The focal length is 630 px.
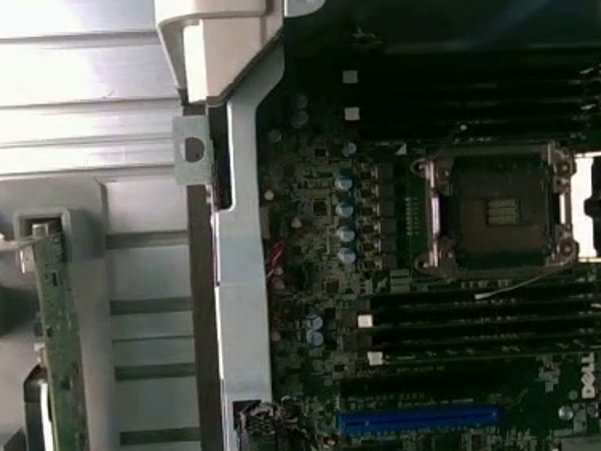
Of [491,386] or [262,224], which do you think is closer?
[262,224]

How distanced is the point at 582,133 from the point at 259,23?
24.6cm

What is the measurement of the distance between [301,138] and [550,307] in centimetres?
17.5

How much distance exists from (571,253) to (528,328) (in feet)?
0.163

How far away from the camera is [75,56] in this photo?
0.361 m

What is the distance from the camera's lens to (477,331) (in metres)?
0.371

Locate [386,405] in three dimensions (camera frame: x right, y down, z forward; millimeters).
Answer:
(49, 104, 368)

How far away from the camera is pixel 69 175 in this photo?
1.189 ft

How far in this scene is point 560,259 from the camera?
0.376 meters

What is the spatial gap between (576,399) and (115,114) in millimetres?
319

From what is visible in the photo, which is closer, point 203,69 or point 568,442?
point 203,69

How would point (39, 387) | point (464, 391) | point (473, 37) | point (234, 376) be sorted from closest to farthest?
point (234, 376)
point (39, 387)
point (473, 37)
point (464, 391)

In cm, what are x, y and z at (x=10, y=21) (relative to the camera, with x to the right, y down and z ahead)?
(-17.0, -12.0, 35.7)

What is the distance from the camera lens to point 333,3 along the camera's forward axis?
0.737 feet

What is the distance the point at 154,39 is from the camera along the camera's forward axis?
36.6 centimetres

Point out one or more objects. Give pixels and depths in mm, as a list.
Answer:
- gpu (64, 363): 306 mm

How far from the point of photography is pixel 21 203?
1.170ft

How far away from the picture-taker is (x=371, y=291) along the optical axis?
366mm
